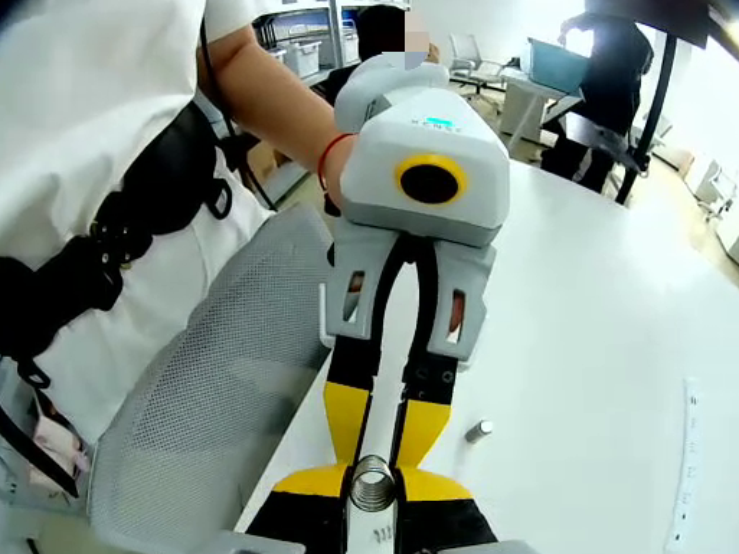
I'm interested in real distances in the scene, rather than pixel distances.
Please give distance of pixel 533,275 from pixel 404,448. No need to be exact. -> Estimated: 40 centimeters.
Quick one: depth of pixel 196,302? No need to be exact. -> The depth is 23 centimeters.
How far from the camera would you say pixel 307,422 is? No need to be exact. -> That's 31 centimeters.
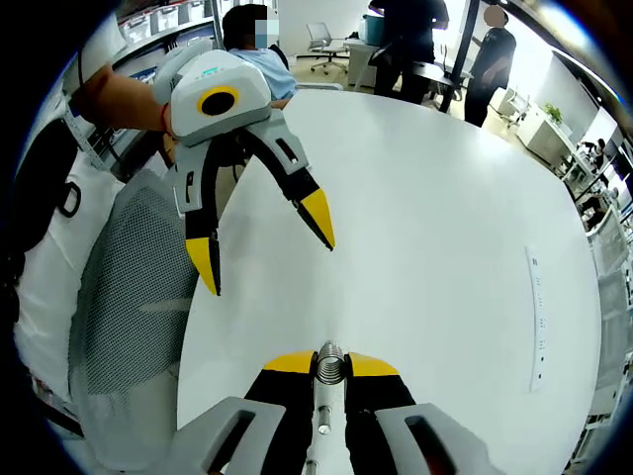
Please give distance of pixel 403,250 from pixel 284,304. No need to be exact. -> Estimated: 17 centimeters.
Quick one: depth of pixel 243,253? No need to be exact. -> The depth is 27 centimeters.
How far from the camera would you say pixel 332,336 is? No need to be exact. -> That's 23 centimeters.
